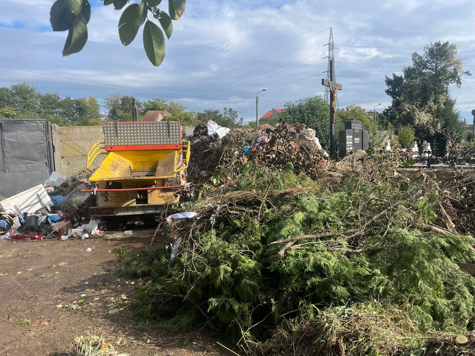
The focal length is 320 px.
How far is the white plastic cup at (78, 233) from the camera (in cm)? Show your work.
Opposite edges: (71, 231), (84, 231)
Real size ≈ 28.3 cm
Apparent size = 84 - 71 = 13 px
Depth = focal length · real size / apparent size = 320 · 28.3 / 13 = 696.6 cm
